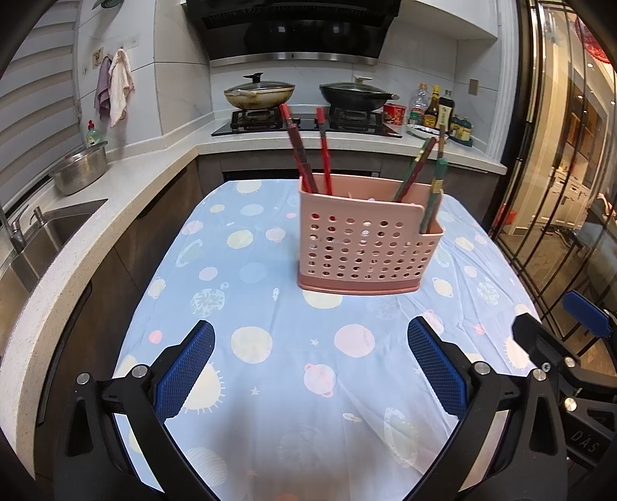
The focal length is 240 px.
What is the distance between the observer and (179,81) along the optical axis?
703mm

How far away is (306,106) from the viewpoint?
1145mm

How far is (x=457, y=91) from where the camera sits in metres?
0.984

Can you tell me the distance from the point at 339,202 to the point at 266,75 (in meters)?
1.221

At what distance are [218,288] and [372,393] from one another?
24.6 cm

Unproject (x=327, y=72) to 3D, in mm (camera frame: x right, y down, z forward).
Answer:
(102, -962, 1018)

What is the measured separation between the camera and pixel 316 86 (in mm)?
1077

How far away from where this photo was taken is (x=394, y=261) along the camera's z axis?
0.289 m

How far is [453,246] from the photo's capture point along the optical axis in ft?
1.359

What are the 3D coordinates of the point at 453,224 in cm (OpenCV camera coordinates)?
(33.6, -6.0, 47.7)

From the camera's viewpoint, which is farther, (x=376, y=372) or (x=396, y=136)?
(x=396, y=136)

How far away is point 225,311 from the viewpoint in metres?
0.291

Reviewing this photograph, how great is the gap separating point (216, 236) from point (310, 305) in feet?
0.727

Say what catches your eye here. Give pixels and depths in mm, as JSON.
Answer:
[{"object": "desk", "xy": [269, 347], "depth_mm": 259}]

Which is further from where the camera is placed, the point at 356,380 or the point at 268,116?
the point at 268,116

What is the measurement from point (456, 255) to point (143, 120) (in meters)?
1.057

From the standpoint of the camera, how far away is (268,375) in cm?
23.1

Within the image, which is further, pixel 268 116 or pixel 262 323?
pixel 268 116
